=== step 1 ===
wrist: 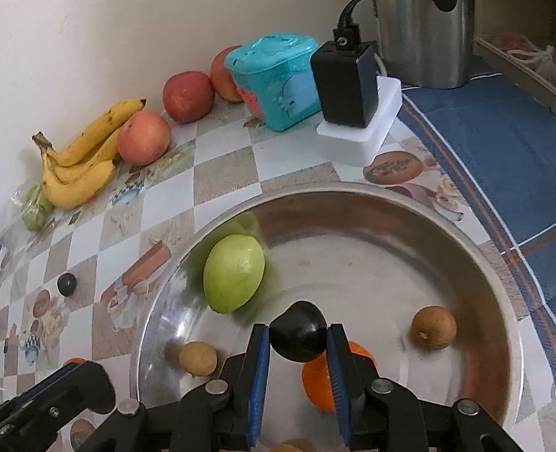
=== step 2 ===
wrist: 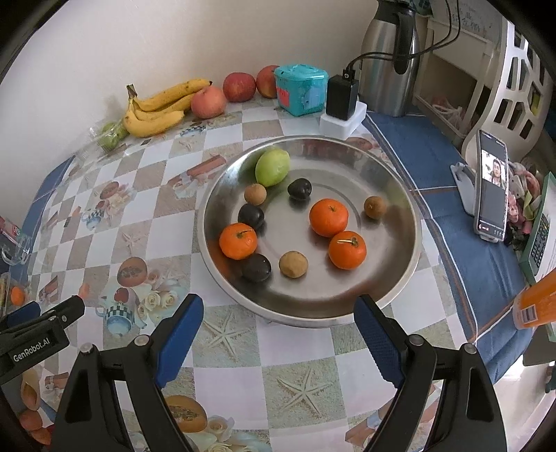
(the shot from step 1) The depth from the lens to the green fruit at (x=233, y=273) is 17.4 cm.
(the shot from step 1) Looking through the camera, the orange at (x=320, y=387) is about 12.4 cm away.
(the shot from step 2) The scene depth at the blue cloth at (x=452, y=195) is 24.0 cm.
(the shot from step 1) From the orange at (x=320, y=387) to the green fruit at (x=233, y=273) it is 8.5 cm.
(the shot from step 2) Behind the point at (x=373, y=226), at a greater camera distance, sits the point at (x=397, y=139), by 7.9 cm.
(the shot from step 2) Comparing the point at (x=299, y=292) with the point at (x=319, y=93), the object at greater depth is the point at (x=319, y=93).
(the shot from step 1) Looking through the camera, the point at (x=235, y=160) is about 28.6 cm away.
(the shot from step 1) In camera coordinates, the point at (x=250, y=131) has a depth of 30.9 cm.
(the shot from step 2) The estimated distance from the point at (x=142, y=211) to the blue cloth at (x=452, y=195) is 46.4 cm.
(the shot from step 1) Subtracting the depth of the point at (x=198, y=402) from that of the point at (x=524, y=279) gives 7.3 cm.
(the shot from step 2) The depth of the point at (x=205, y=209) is 21.3 cm.
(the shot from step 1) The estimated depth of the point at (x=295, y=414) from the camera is 14.4 cm.
